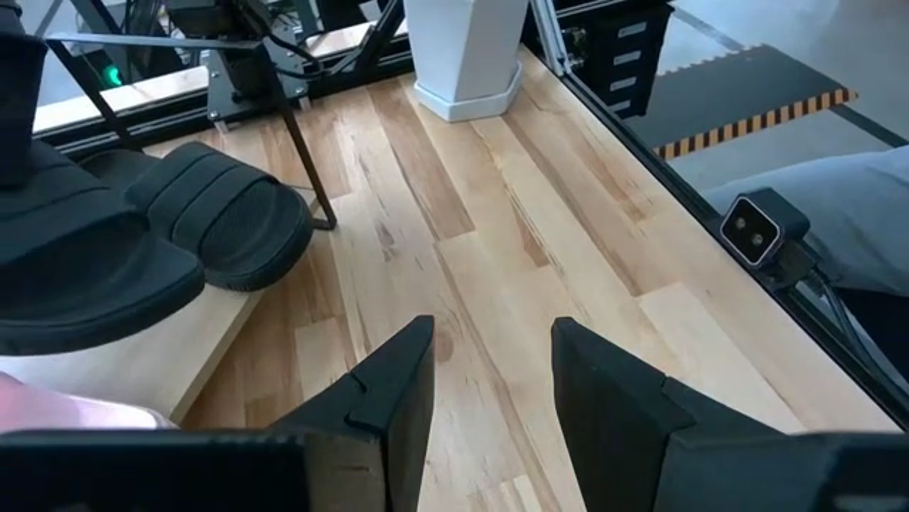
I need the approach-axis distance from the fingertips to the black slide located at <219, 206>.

0.244 metres.

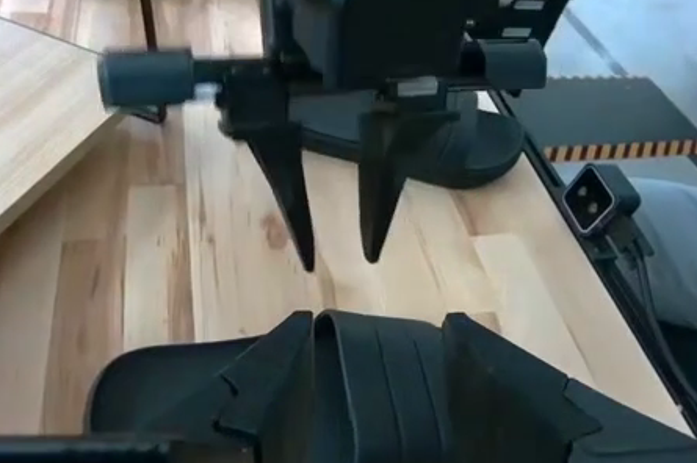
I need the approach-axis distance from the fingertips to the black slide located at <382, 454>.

0.110 metres.

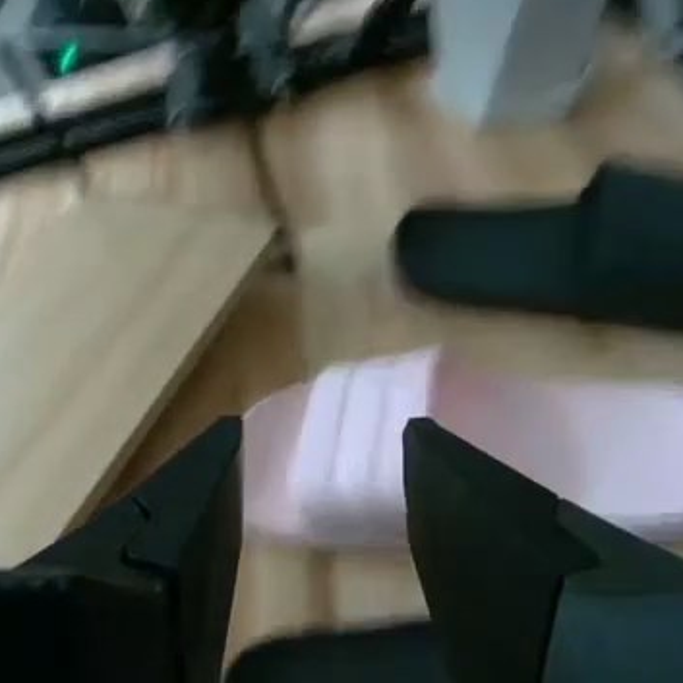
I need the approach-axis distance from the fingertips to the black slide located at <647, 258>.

0.240 metres.

